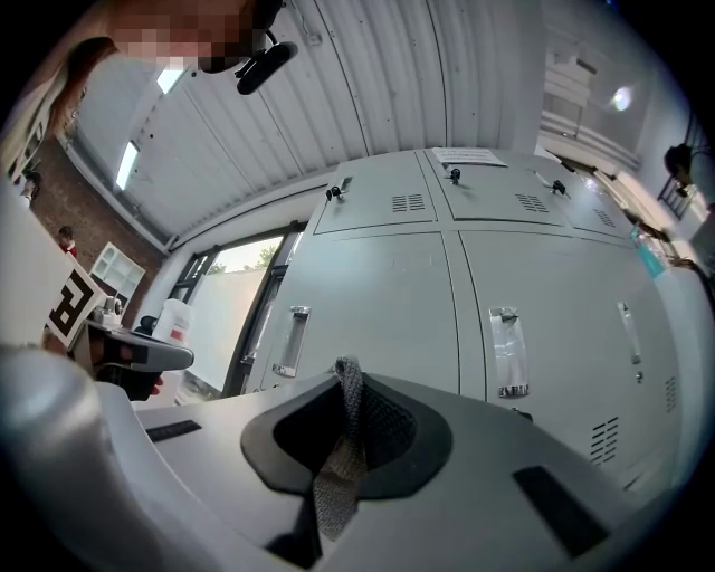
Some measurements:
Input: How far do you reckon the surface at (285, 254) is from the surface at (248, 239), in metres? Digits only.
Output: 1.040
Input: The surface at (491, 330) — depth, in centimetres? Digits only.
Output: 17.0
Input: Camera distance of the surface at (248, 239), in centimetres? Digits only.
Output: 210.0
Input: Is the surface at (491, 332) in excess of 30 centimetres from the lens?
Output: Nope
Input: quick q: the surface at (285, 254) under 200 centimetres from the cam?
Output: Yep
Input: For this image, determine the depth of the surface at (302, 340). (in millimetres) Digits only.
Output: 233
